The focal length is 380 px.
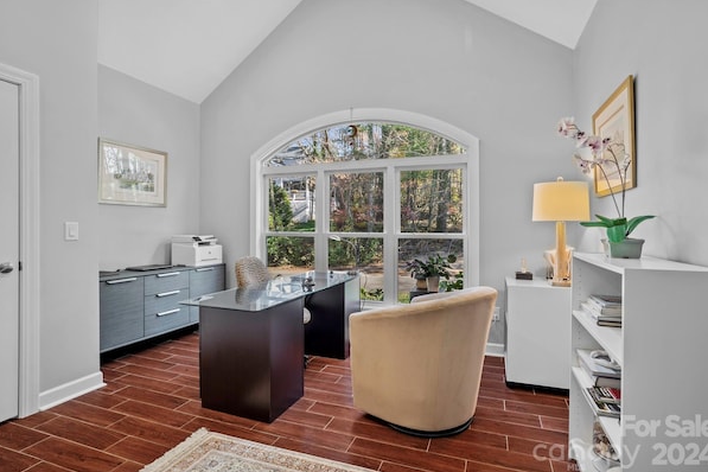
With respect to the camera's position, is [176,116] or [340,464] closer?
[340,464]

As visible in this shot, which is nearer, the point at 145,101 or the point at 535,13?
the point at 535,13

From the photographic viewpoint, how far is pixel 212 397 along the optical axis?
2.46 meters

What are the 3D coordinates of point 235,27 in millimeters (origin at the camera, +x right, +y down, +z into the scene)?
(-1282, -2256, 4124)

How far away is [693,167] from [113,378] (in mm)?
3809

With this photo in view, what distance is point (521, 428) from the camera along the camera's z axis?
2.22 m

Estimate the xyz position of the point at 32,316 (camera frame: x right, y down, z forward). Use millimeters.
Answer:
(-2016, 502, 2442)

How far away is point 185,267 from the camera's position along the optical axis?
4115 millimetres

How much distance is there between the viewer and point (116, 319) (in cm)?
333

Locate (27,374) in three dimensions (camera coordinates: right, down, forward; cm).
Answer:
(-203, 86, 243)

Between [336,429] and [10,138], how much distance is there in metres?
2.61

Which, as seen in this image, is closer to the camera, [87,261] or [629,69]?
[629,69]

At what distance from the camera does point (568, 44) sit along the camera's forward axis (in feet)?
10.5

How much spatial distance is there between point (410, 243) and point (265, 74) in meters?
2.62

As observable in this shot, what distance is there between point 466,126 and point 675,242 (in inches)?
91.7

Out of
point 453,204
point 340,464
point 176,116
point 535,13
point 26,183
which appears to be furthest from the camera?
point 176,116

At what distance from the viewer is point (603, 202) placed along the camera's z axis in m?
2.57

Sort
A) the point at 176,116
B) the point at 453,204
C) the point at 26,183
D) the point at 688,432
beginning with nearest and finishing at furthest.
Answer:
1. the point at 688,432
2. the point at 26,183
3. the point at 453,204
4. the point at 176,116

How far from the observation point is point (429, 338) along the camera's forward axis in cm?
201

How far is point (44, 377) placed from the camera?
254cm

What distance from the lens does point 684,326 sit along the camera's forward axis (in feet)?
3.68

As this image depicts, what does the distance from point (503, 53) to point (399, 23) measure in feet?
3.62

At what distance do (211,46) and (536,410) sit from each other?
4559 millimetres
